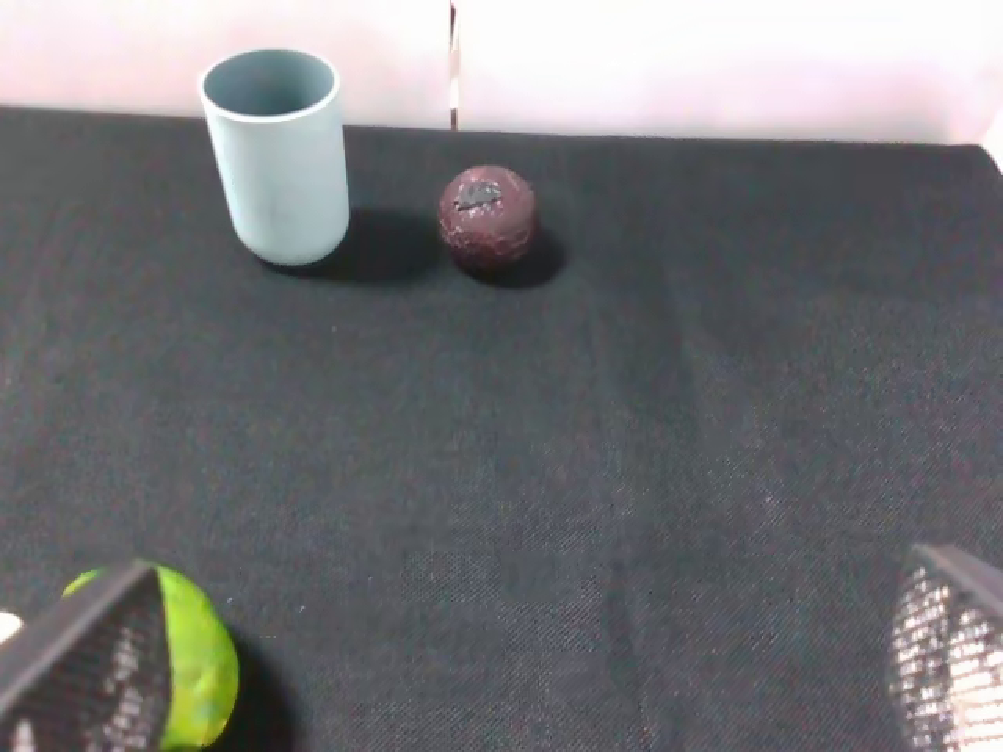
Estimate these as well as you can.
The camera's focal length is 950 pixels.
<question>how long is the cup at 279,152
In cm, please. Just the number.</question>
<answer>11.7</answer>
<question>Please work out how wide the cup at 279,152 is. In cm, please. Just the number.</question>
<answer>6.6</answer>
